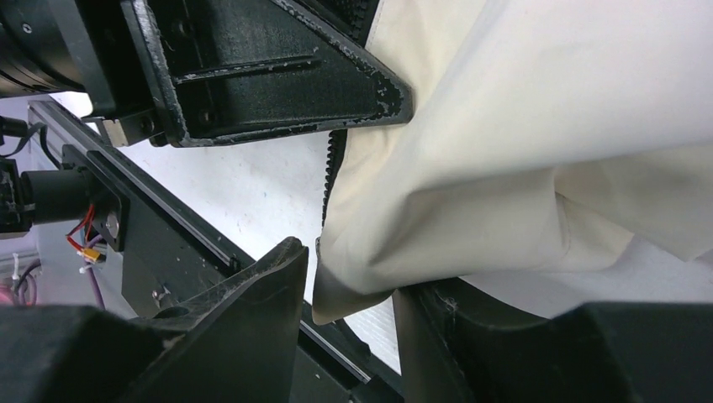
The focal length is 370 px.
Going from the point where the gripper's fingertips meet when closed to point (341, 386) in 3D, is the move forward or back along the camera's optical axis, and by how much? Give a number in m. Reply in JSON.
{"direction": "forward", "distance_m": 0.078}

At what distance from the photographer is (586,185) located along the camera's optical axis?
11.9 cm

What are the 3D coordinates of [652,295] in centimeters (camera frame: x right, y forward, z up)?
(10.7, 12.9, -3.4)

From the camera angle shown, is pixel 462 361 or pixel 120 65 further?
pixel 120 65

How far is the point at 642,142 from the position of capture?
3.08 inches

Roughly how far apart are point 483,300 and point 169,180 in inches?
12.93

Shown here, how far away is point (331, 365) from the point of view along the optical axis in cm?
23.7

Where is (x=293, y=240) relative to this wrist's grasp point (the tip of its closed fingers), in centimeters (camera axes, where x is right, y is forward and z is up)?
(-2.2, 0.4, 0.2)

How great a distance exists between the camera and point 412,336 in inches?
4.16

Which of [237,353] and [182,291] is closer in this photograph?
[237,353]

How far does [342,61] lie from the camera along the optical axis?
11.9 cm

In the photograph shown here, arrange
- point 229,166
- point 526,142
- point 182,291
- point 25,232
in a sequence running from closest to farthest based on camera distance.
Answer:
point 526,142
point 229,166
point 182,291
point 25,232

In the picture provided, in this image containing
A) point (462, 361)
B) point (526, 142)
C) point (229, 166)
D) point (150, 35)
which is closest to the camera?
point (462, 361)

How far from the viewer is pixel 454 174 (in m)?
0.094

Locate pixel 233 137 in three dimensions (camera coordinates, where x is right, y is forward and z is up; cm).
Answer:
(-4.3, 12.9, 2.3)

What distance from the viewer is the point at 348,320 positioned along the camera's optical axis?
0.723ft

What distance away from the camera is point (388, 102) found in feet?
0.400

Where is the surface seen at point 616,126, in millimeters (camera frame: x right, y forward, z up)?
(57, 79, 16)

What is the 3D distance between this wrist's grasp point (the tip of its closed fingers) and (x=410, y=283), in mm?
45

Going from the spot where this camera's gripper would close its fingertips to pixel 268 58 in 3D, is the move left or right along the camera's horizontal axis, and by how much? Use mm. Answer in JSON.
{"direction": "left", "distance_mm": 26}

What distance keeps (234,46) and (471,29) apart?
0.252 ft

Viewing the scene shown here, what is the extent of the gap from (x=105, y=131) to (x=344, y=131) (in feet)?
0.263

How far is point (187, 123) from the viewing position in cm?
12.4

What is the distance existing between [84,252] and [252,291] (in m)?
0.470

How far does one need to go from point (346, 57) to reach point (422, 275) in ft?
0.239

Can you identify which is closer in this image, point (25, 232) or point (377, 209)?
point (377, 209)

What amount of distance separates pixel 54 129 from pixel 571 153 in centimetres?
64.6
